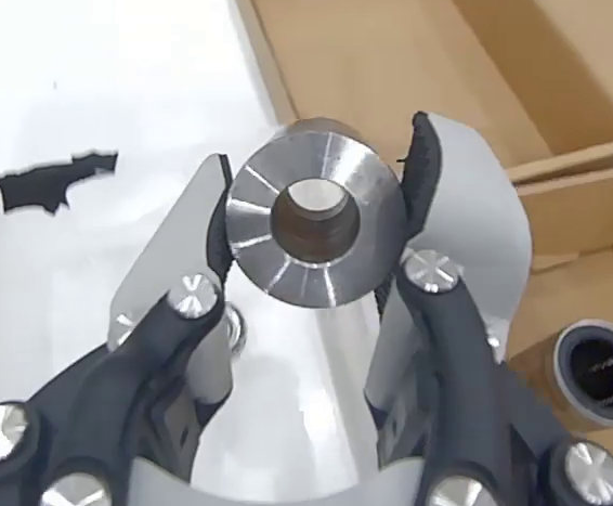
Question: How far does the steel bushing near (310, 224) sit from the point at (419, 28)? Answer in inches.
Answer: The Euclidean distance from the point at (419, 28) to the steel bushing near (310, 224) measures 15.8 in.

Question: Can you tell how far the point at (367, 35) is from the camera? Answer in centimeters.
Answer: The distance from the camera to the point at (367, 35) is 44.0 cm.

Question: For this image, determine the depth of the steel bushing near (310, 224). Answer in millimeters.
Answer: Looking through the camera, the steel bushing near (310, 224) is about 110 mm away.

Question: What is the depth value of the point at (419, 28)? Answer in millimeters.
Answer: Along the camera's viewing axis, the point at (419, 28) is 445 mm out.

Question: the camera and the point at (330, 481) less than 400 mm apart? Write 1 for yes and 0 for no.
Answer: 1

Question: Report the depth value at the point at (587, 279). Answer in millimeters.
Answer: The camera sees the point at (587, 279) at a depth of 359 mm.

